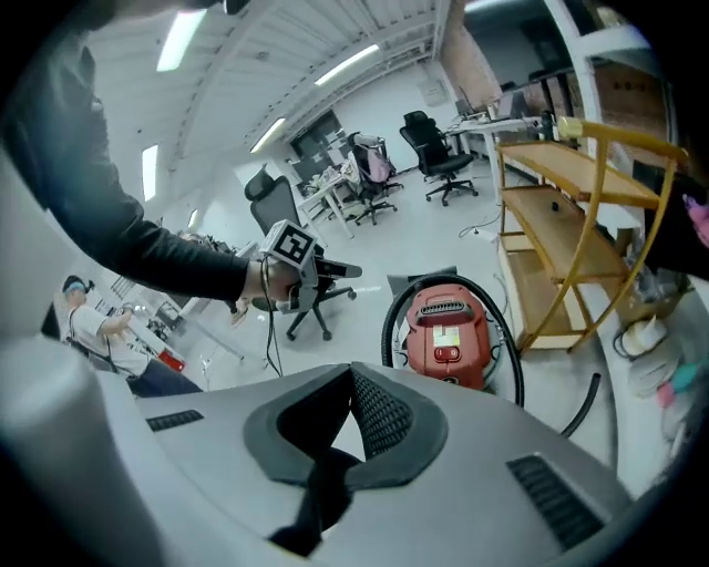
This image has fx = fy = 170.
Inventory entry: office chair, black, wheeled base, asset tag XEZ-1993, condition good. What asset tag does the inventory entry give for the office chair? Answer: XEZ-1993
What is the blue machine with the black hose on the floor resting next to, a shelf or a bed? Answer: The machine is red, next to a shelf.
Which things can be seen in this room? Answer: There are office chairs, desks, a machine with a hose, a shelved cart, ceiling lights, a seated person and someone's arm holding a gripper.
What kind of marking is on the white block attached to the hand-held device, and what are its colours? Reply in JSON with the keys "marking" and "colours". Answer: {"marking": "square fiducial-style pattern", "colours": ["black", "white"]}
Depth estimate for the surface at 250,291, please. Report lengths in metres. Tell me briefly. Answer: The surface at 250,291 sits about 0.267 m away.
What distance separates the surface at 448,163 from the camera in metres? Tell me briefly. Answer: The surface at 448,163 sits about 1.476 m away.
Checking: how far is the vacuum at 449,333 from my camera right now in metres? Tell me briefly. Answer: It's 0.364 m away.
